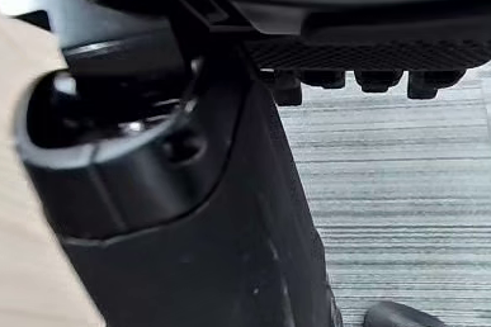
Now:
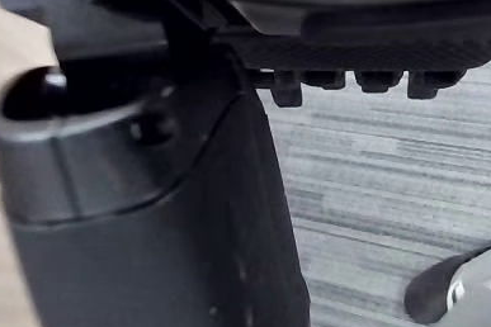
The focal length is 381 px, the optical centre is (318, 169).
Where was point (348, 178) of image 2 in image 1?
hidden
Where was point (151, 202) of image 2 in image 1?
on the gripper
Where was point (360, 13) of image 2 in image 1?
on the gripper
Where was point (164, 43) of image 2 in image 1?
on the gripper
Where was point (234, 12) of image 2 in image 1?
on the gripper
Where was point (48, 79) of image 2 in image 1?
on the gripper
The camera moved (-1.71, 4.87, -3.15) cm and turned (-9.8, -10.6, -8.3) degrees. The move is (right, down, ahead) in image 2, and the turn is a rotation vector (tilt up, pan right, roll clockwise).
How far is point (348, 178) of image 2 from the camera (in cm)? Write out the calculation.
Match in image 1: hidden, so can't triangulate
Estimated depth ≈ 66.8 cm
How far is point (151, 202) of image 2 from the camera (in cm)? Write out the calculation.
Match in image 1: it moves with the camera, so can't triangulate
Estimated depth ≈ 4.9 cm
